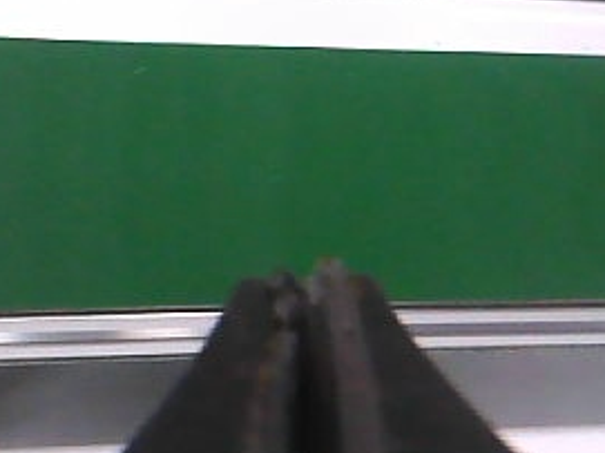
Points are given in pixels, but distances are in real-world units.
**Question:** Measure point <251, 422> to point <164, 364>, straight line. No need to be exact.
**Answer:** 36 cm

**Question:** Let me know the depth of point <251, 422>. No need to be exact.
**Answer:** 9 cm

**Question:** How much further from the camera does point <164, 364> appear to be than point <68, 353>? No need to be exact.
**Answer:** 7 cm

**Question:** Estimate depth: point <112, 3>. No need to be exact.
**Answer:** 60 cm

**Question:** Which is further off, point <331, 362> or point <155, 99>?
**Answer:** Point <155, 99>

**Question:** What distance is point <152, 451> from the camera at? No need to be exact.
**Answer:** 8 cm

